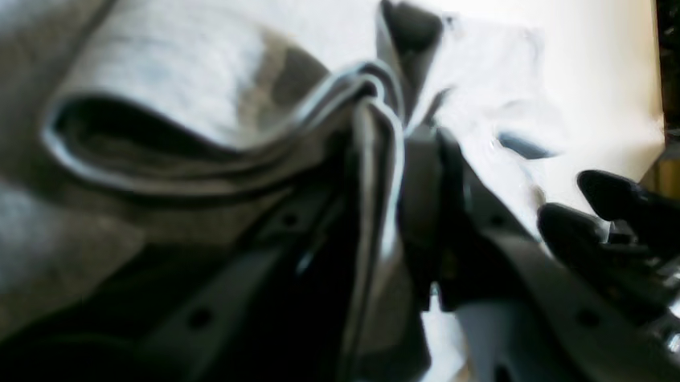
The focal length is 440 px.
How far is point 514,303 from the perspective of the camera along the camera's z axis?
0.069 m

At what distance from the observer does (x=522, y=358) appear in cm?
6.7

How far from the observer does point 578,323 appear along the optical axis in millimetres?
59

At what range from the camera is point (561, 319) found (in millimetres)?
60

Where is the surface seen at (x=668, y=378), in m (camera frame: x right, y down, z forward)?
(0.042, 0.024, 0.051)

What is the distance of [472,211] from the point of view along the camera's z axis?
0.087 meters

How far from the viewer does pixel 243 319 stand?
0.065 m

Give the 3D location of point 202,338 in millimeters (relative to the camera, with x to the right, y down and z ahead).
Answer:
(-18, 20, 63)

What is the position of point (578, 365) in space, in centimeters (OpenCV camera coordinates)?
(3.1, 2.3, 5.3)

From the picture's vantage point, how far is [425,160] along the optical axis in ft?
0.339

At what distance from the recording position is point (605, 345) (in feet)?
0.183

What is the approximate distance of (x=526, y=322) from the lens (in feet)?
0.215
